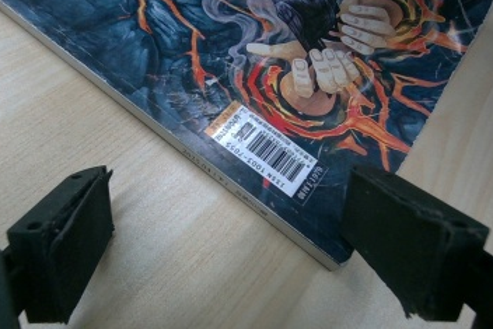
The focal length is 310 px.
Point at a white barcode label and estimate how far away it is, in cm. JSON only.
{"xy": [238, 129], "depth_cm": 11.6}
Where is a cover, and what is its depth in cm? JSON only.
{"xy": [286, 83], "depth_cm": 12.1}
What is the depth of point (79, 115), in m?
0.12
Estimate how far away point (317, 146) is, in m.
0.10
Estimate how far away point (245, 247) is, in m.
0.10
